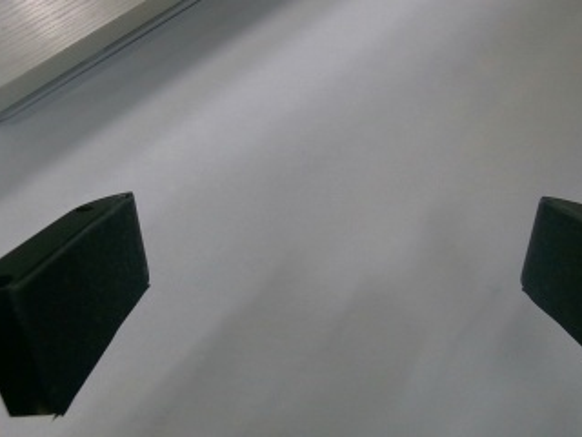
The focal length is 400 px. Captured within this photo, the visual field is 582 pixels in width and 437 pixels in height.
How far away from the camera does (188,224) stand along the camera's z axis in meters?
0.151

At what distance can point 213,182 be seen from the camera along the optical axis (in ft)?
0.523

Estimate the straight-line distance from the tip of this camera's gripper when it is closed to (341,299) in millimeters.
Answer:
31

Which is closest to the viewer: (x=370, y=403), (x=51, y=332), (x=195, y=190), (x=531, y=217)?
(x=51, y=332)

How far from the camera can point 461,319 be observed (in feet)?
0.403

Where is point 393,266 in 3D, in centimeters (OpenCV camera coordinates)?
(3.5, 1.6, 13.4)

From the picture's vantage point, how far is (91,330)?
7.5cm

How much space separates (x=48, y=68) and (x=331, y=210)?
149 millimetres

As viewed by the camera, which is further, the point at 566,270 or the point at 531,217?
the point at 531,217

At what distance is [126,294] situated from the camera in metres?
0.086

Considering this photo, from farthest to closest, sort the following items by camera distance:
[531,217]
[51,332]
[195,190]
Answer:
[195,190] → [531,217] → [51,332]

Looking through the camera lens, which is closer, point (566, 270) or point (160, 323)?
point (566, 270)

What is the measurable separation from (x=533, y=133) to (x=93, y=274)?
16.3 cm

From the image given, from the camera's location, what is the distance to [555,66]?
0.171m

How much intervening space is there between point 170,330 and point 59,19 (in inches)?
6.67

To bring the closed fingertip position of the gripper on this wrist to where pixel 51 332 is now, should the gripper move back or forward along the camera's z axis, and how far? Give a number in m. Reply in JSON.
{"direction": "back", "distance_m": 0.046}

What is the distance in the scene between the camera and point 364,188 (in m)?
0.150

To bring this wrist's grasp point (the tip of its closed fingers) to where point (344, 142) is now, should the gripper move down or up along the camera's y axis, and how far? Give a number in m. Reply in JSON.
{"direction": "up", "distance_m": 0.033}

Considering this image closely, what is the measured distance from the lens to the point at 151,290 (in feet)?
0.457

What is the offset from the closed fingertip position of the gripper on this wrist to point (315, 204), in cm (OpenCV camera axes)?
(-0.5, -0.7, 3.8)

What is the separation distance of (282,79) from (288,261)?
9.2cm

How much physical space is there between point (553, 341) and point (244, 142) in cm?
13.2

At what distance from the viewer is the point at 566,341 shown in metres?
0.116

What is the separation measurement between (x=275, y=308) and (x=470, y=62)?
0.464 feet

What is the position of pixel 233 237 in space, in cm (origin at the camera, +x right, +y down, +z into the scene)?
(-2.1, 0.7, 14.6)

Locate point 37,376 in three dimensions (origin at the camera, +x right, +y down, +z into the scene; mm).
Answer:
(-39, 24, 62)

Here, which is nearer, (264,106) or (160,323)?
(160,323)
